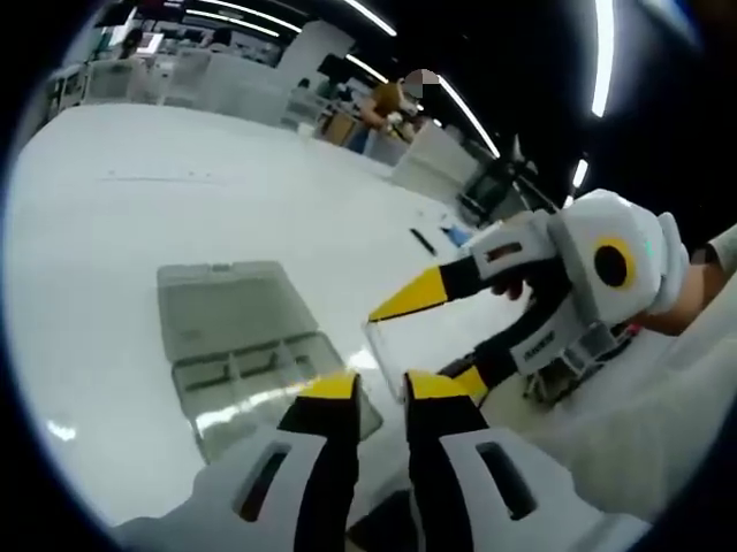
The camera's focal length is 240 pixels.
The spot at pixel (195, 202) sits 320mm from the camera.
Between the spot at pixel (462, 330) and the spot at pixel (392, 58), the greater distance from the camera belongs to the spot at pixel (392, 58).
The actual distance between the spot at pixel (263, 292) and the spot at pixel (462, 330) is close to 414mm.
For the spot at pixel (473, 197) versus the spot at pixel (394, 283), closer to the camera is the spot at pixel (394, 283).
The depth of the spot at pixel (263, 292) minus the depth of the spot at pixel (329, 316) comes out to -54mm.
